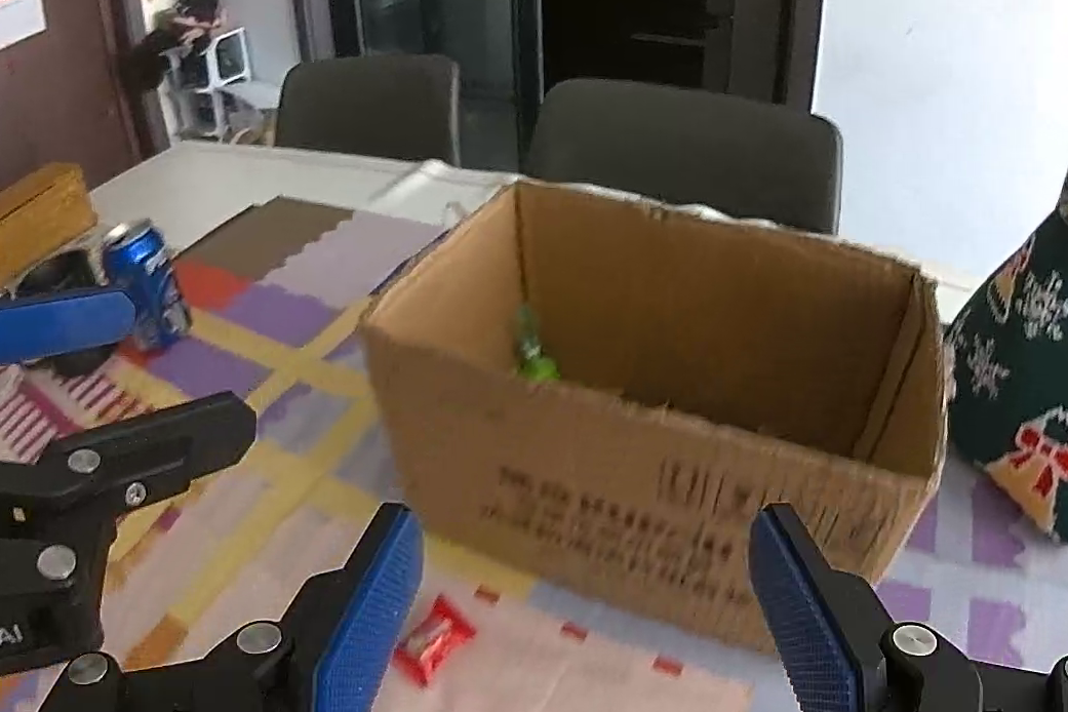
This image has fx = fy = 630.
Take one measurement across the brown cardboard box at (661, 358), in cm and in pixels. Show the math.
Physical span ≈ 20.1 cm
Edges: (600, 597), (697, 218)
Span in the image = sqrt((697 - 600)^2 + (597 - 218)^2) = 391 px
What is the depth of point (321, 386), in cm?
44.8
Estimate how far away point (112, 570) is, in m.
0.30
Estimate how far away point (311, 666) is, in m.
0.07
